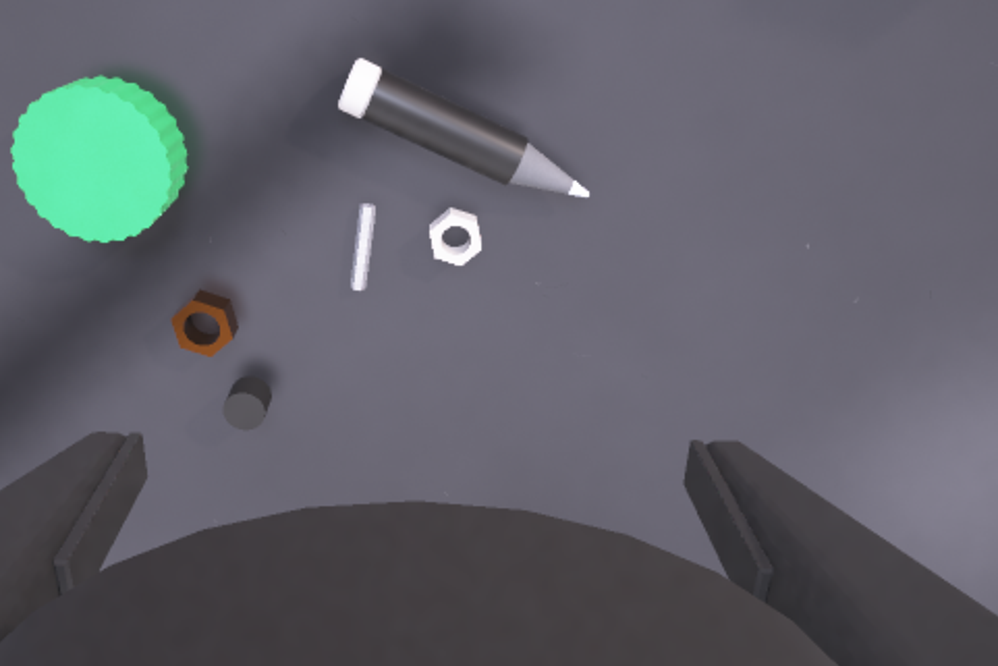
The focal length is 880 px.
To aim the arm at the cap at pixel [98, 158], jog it 10.0 cm to the left and 0.3 cm up.
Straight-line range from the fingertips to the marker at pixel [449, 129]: 17.3 cm.
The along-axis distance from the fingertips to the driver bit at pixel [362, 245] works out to 18.5 cm.
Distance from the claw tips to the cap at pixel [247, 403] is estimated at 20.7 cm.
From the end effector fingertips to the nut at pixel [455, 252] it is 18.7 cm.
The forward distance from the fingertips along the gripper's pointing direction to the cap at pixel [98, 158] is 17.1 cm.
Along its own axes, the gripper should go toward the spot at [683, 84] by 8.4 cm to the right and 2.3 cm up.
